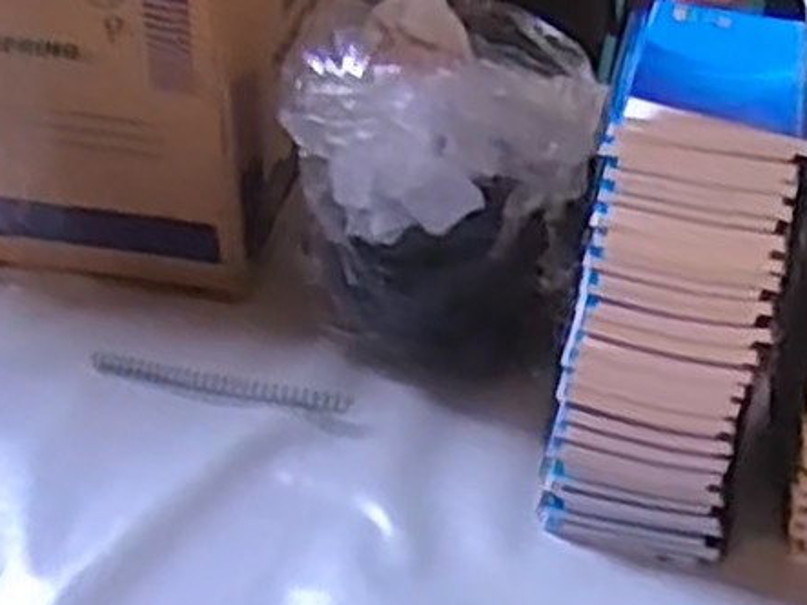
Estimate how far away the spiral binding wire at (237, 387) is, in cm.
81.8
